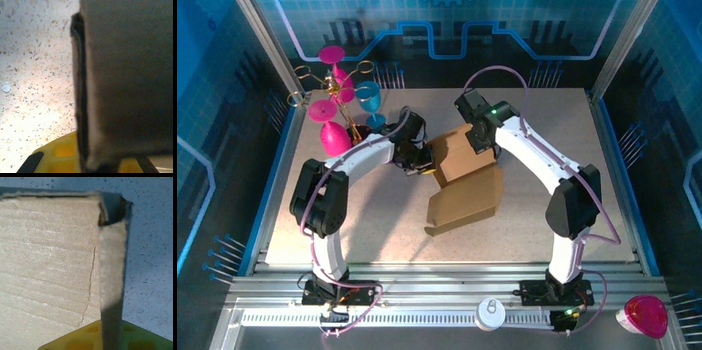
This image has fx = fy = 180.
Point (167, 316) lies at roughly 304 millimetres from the camera.
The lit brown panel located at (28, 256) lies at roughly 176 millimetres from the camera.
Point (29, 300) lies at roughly 186 millimetres from the camera.
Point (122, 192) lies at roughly 282 millimetres from the camera.
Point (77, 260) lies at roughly 172 millimetres from the camera.
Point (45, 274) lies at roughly 179 millimetres from the camera.
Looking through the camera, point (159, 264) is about 299 millimetres away.
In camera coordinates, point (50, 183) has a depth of 257 millimetres.
